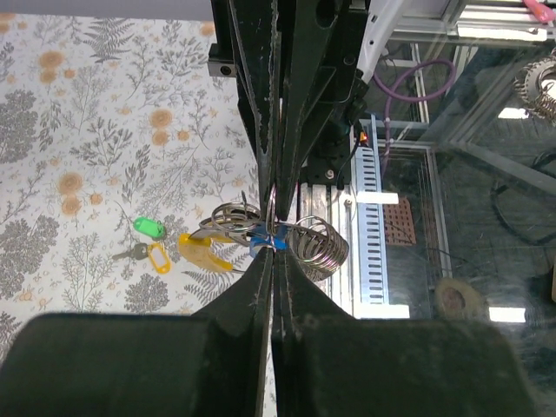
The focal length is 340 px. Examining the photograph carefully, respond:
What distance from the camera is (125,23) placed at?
2.218 ft

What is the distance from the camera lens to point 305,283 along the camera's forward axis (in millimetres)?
100

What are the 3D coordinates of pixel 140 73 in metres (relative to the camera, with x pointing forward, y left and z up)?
(0.626, 0.261, 0.261)

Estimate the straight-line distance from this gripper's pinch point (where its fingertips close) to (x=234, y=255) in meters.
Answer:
0.358

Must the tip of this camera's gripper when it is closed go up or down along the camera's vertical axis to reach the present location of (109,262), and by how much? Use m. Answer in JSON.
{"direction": "down", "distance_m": 0.054}

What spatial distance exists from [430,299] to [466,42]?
1.780ft

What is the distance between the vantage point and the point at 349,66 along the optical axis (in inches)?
6.57

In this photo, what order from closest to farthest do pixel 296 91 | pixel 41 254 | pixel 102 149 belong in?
pixel 296 91, pixel 41 254, pixel 102 149

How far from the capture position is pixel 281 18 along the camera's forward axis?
125 mm

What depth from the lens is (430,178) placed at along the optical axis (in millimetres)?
556

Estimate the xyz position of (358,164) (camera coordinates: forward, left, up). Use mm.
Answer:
(561, -130, 81)

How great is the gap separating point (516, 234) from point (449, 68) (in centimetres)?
33.9

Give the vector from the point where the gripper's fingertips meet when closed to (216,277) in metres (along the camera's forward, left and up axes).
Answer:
(0.337, 0.087, -0.074)

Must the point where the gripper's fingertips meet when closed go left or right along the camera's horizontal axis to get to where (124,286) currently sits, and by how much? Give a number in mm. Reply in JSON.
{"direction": "left", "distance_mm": 218}

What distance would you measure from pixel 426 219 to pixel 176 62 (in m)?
0.531

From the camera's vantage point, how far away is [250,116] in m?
0.173

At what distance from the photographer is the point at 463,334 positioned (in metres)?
0.033

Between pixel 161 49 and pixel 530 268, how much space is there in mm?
742

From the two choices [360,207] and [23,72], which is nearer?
[360,207]

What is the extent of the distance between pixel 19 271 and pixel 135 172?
0.711 feet

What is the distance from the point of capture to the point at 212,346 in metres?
0.035

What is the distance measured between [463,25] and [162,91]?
623 millimetres

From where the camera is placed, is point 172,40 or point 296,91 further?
point 172,40

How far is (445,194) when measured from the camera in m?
0.545

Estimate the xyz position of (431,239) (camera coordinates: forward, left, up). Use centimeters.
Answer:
(51.5, -23.1, -4.0)

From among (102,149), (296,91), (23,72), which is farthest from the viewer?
(23,72)

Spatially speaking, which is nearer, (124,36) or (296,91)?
(296,91)
